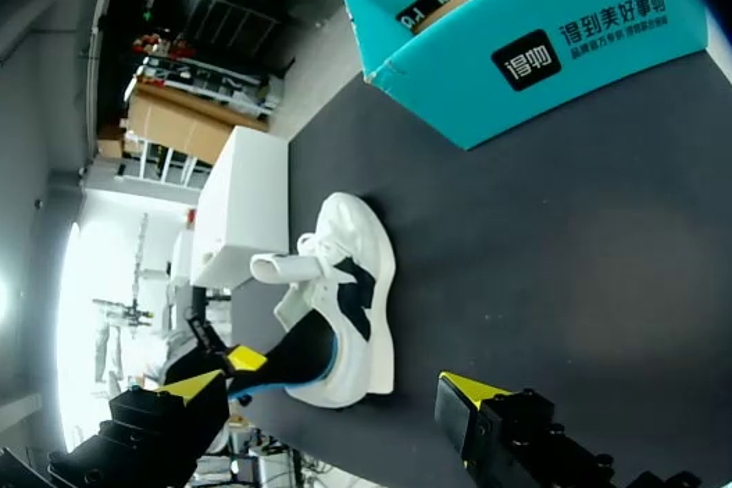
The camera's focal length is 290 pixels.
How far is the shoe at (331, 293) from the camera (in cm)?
35.6
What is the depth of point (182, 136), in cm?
302.8
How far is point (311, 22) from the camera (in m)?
2.745
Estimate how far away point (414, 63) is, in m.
0.182
